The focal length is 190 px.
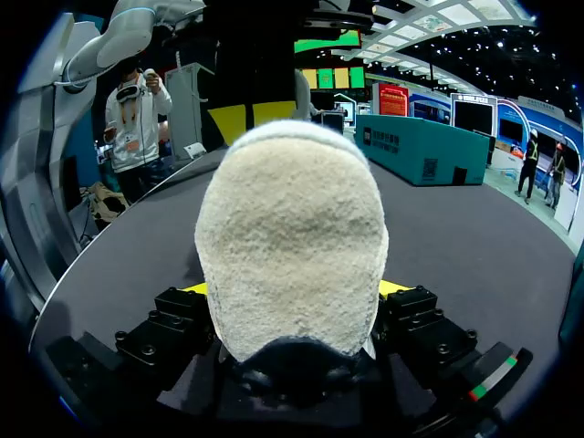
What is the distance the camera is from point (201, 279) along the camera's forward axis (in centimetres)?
15.5

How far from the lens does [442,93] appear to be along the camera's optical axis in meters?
4.974

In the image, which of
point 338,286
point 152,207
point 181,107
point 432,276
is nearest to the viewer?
point 338,286

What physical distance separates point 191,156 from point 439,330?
217.9 centimetres

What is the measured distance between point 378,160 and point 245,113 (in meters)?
0.490

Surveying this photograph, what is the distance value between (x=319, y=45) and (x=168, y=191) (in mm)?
7262

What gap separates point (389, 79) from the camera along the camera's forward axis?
5340 millimetres

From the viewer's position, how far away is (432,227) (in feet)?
0.686

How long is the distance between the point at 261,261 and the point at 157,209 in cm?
35.8

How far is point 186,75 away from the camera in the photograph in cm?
354.2

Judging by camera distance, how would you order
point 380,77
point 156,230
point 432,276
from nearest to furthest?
point 432,276 → point 156,230 → point 380,77

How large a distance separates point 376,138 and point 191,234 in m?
0.506

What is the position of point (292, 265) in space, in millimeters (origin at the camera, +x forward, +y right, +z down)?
(53, -1, 16)

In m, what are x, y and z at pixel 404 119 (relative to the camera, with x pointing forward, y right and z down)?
(0.340, 0.236, -0.198)

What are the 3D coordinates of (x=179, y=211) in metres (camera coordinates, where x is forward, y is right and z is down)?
(0.288, -0.199, 0.002)

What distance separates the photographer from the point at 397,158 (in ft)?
1.307

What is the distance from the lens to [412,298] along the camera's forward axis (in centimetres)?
6.6

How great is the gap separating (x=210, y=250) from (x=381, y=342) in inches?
3.22

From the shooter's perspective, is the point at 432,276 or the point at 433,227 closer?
the point at 432,276

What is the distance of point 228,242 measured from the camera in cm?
5.3

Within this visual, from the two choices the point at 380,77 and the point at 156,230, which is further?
the point at 380,77

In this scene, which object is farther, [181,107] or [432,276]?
[181,107]

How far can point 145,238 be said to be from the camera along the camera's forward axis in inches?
8.44
